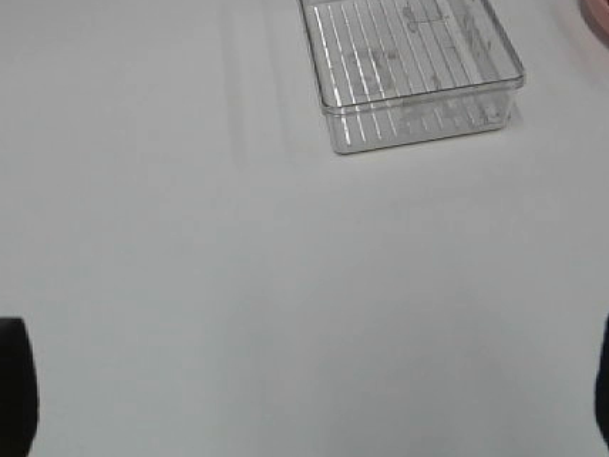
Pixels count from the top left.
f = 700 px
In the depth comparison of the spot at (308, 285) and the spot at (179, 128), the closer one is the spot at (308, 285).
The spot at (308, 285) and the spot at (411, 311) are six centimetres apart.
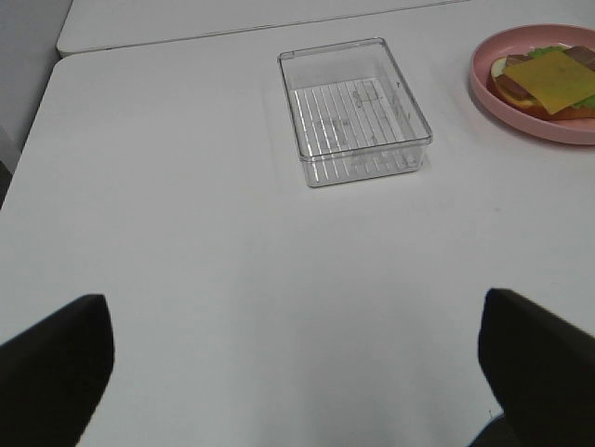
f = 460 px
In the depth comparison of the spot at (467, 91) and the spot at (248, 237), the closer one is the spot at (248, 237).
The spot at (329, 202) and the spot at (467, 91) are twenty-four centimetres apart.
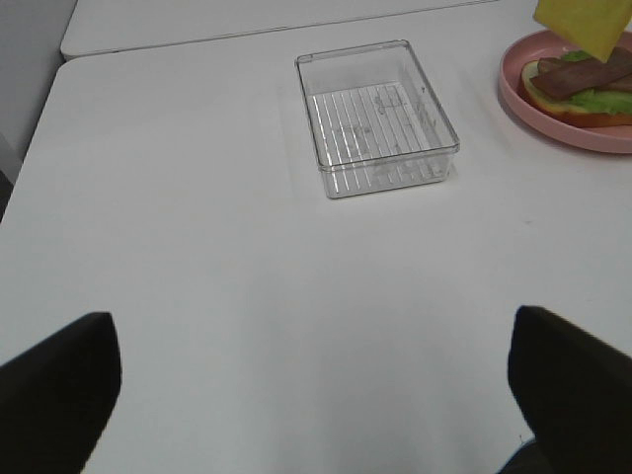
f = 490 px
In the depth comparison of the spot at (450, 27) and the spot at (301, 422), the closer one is the spot at (301, 422).
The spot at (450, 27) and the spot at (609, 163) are thirty centimetres apart.
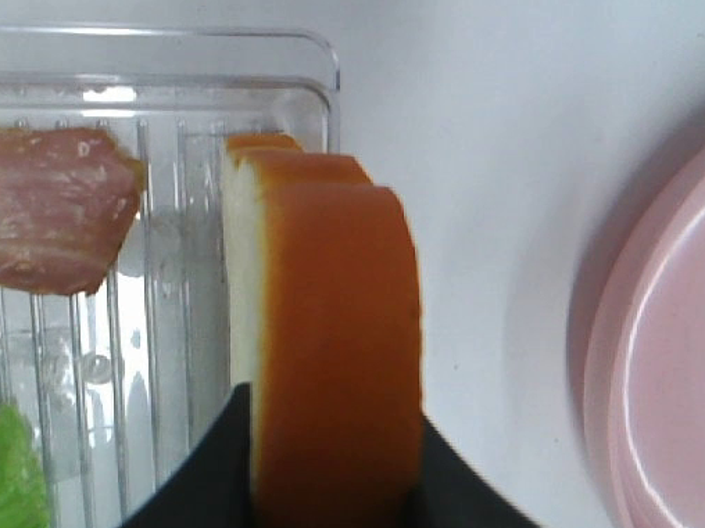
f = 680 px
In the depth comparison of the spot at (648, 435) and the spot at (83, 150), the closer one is the spot at (83, 150).
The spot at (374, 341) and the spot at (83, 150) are fourteen centimetres apart.
